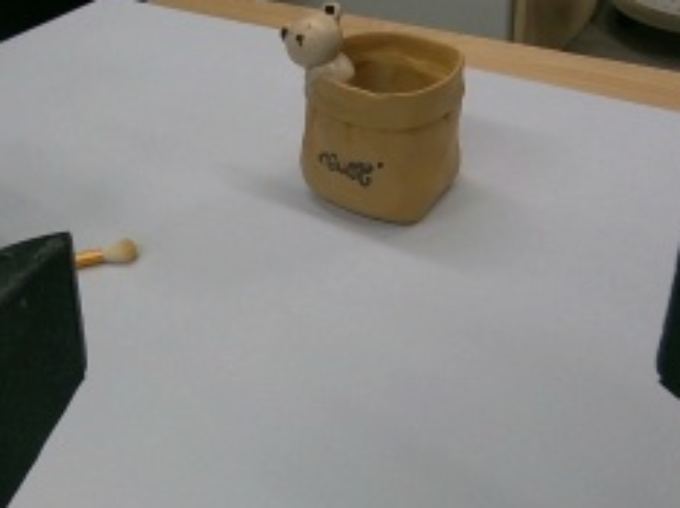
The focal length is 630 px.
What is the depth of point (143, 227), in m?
0.351
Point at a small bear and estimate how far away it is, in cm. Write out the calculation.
Position in the image: (312, 36)
Edges: (288, 51), (340, 41)
Size in pixels = √((340 - 288)² + (51 - 41)²) = 53 px
Actual size ≈ 2.4 cm
Depth = focal length · actual size / size in pixels = 630 · 2.4 / 53 = 28.5 cm
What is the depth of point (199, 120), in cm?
44.1
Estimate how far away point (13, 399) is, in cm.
7.2
